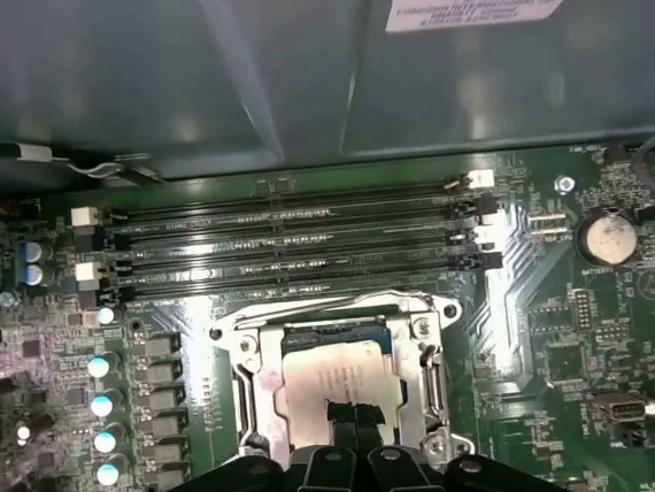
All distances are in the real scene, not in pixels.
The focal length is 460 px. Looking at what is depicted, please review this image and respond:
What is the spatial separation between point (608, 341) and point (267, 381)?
0.140m

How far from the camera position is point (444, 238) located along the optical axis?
0.183 m

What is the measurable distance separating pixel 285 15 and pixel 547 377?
0.567 ft

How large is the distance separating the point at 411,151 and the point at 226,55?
0.105m

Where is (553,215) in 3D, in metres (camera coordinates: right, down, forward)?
(0.093, -0.012, 0.187)

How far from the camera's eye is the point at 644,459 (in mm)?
185

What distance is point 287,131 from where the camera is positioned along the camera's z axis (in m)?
0.141

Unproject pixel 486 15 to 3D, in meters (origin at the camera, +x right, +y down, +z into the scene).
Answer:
(0.028, -0.041, 0.081)

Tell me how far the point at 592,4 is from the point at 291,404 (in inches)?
6.02

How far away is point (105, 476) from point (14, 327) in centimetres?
7.0

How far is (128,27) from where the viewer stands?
0.077 metres

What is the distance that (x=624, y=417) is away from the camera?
0.172m

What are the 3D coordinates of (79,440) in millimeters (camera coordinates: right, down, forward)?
(-100, 79, 181)

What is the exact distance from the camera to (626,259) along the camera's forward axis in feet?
0.598

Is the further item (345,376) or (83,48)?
(345,376)

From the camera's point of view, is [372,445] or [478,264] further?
[478,264]

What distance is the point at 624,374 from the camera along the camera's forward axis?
186mm

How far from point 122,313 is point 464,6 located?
16.5 cm

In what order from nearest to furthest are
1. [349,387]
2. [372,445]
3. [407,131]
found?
1. [372,445]
2. [407,131]
3. [349,387]

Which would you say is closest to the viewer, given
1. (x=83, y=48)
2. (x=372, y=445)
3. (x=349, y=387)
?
(x=83, y=48)

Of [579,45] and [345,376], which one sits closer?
[579,45]

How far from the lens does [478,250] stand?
0.171 meters

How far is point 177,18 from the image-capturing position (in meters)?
0.075
